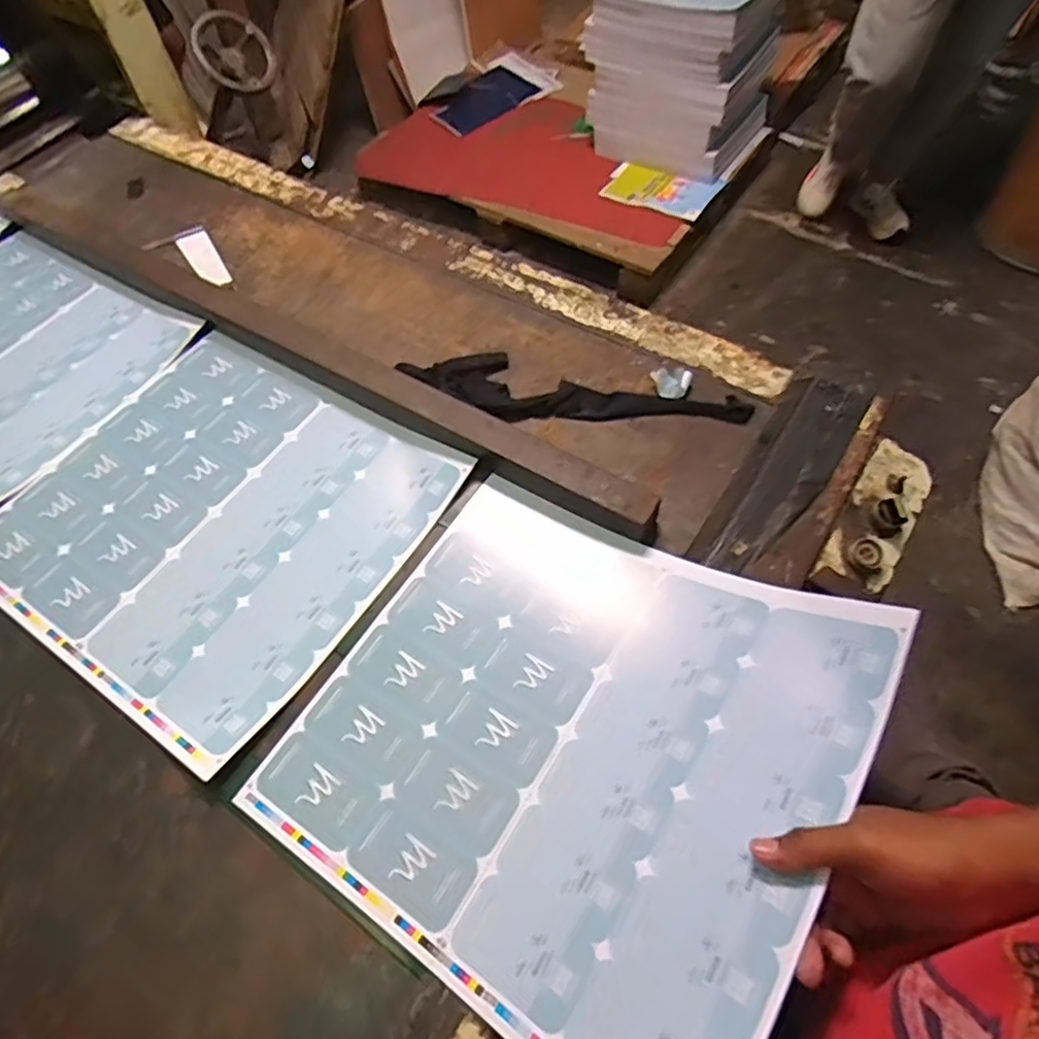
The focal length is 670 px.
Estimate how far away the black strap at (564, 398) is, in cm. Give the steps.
Edge pixels: (433, 364), (747, 423)
Actual size ≈ 33.4 cm
Size in the image = √((747 - 433)² + (423 - 364)²) = 319 px
Distance from the camera = focal length × actual size / size in the image = 670 × 33.4 / 319 = 70.2 cm
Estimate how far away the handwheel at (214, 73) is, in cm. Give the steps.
Edge pixels: (191, 51), (274, 51)
Actual size ≈ 13.1 cm
Size in the image = 274 - 191 = 83 px
Distance from the camera = focal length × actual size / size in the image = 670 × 13.1 / 83 = 105.7 cm
